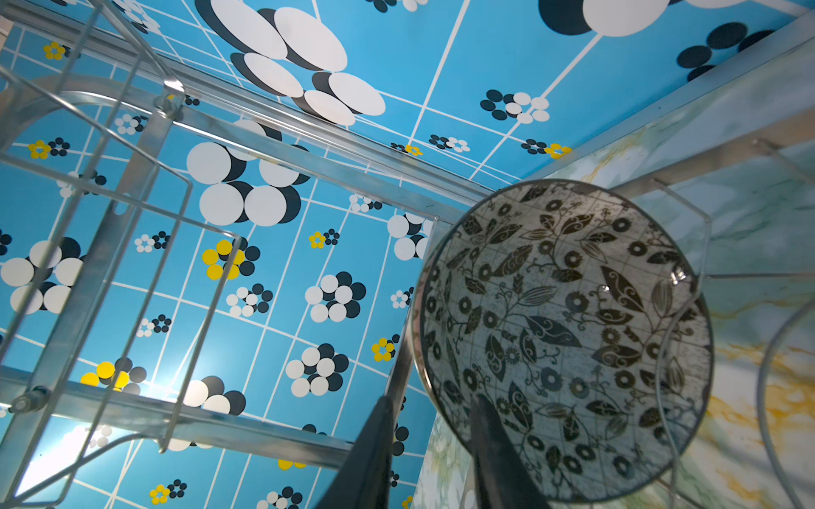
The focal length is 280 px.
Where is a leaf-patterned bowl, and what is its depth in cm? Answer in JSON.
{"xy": [556, 281], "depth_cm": 14.9}
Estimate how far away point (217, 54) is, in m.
0.459
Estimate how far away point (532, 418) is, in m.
0.134
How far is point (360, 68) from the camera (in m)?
0.370
